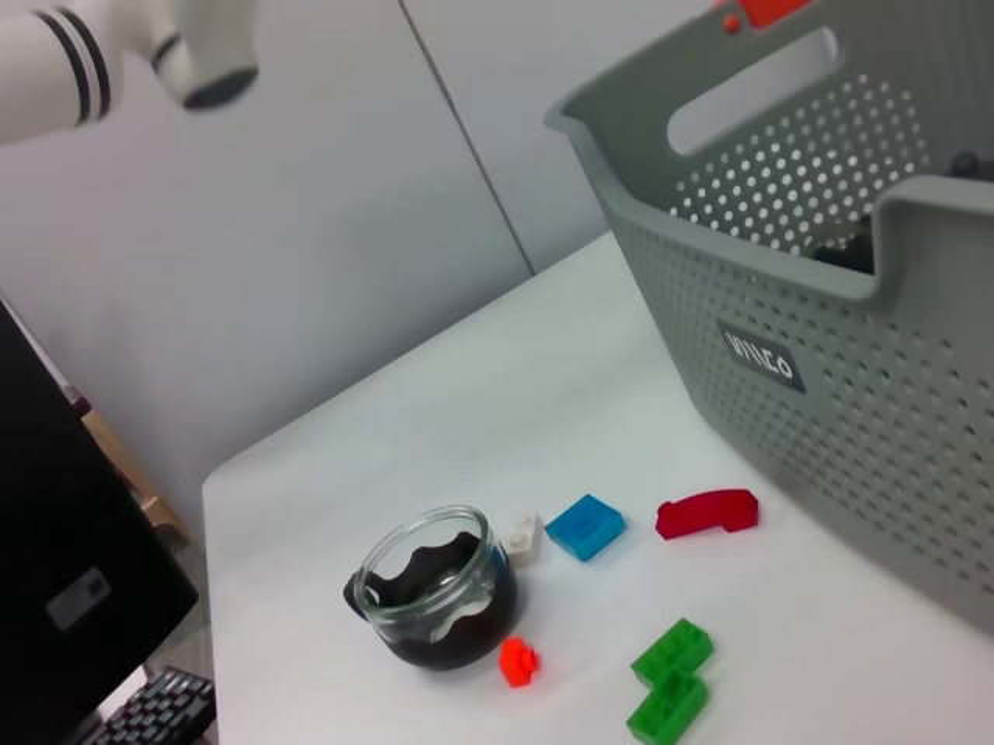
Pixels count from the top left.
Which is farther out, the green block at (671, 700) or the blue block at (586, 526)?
That's the blue block.

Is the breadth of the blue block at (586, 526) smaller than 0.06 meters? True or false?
true

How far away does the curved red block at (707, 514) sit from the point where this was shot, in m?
Close to 0.464 meters.

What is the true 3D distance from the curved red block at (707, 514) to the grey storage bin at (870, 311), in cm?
It comes to 20.1 centimeters.

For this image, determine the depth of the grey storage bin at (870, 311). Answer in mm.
The depth is 284 millimeters.

